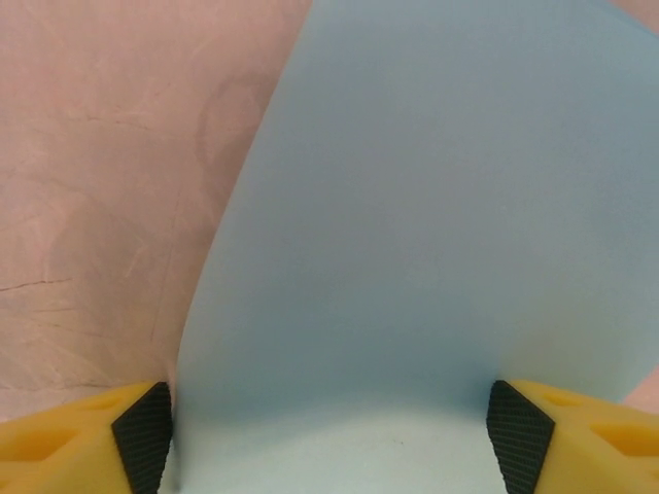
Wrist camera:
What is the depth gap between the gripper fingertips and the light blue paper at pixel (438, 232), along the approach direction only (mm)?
Looking down the gripper's axis, the fingertips are behind the light blue paper by 7 mm.
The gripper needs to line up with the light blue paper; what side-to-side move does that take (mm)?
To be in line with the light blue paper, the fingertips should slide 21 mm to the right.
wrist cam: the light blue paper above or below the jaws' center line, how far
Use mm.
In the wrist camera image, the vertical offset of the light blue paper from the gripper's pointing line is 39 mm up.
